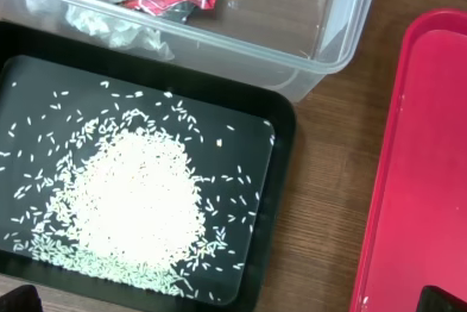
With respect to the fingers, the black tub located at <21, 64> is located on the left.
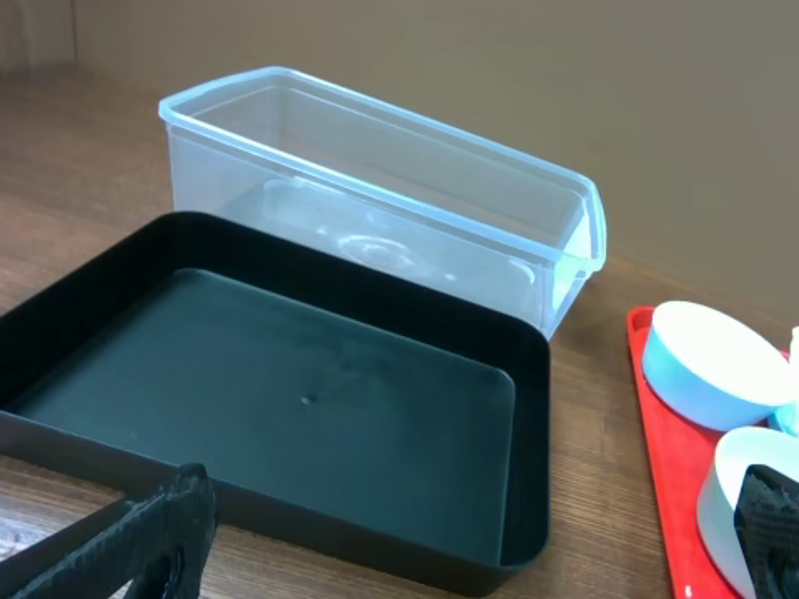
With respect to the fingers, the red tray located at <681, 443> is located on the right.
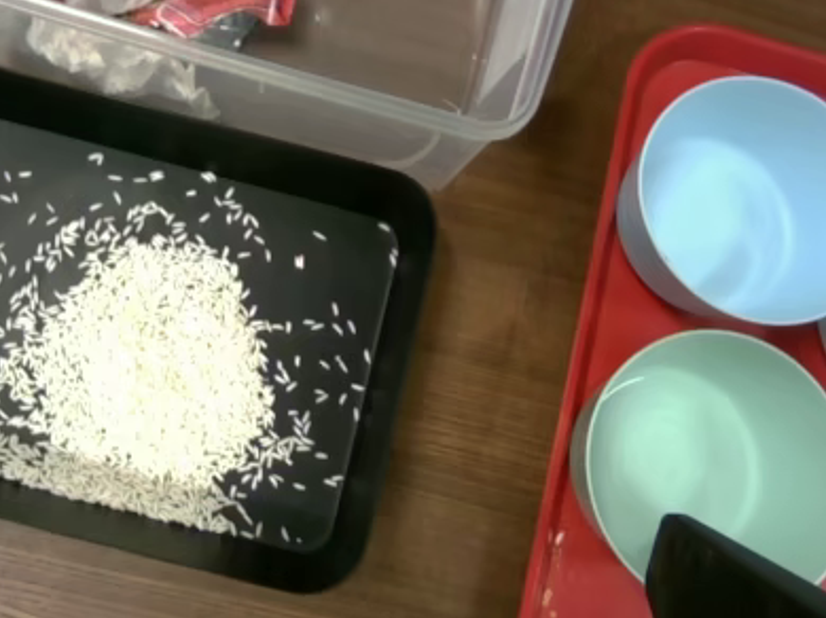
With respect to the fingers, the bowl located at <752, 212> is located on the right.
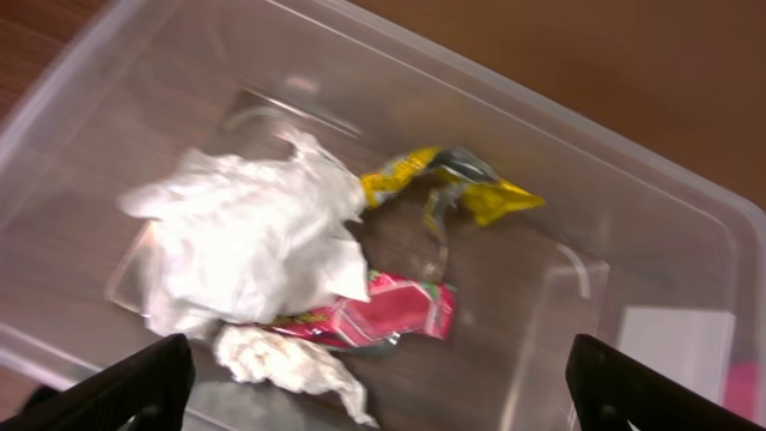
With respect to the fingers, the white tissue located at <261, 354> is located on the left.
